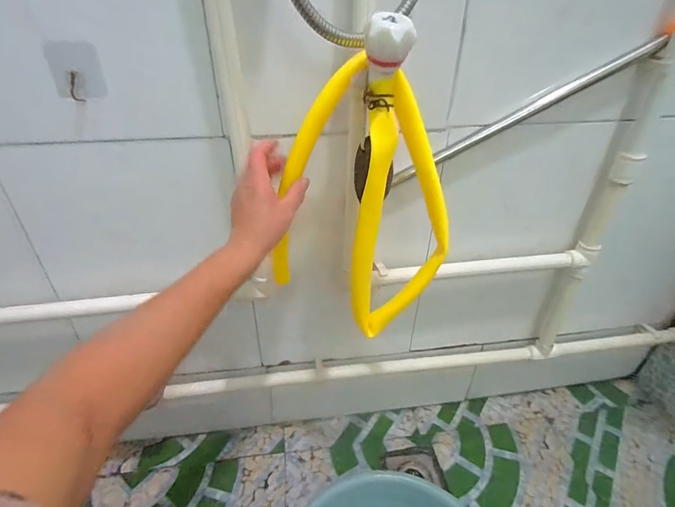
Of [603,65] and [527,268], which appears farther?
[527,268]

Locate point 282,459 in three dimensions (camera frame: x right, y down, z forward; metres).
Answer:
(-0.115, 0.427, 0.794)

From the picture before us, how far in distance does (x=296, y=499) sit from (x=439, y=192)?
2.116 feet

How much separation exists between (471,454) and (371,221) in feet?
2.15

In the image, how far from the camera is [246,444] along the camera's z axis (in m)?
0.82

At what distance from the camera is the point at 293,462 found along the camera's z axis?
0.79m

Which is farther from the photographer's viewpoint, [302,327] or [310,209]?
[302,327]

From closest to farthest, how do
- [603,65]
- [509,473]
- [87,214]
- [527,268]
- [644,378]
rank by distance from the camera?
[603,65], [87,214], [527,268], [509,473], [644,378]

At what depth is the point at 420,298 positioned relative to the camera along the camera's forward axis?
712 mm

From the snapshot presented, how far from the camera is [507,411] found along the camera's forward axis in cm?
90.0

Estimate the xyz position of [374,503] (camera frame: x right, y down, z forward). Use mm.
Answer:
(63, 435, 669)

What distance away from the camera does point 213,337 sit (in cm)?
71.5

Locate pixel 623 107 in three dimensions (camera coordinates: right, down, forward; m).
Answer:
(0.404, -0.207, 0.551)

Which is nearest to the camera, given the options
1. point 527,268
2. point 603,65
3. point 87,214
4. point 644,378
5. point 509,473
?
point 603,65

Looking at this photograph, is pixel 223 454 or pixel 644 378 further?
pixel 644 378

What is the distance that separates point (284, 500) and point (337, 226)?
1.785 ft

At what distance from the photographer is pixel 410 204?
582mm

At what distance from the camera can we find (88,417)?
10.90 inches

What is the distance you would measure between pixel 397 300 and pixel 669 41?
0.47 meters

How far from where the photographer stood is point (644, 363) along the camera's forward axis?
934 millimetres

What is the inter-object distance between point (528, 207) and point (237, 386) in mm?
596

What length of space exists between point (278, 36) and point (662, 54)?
491 millimetres

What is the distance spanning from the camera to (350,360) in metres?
0.76
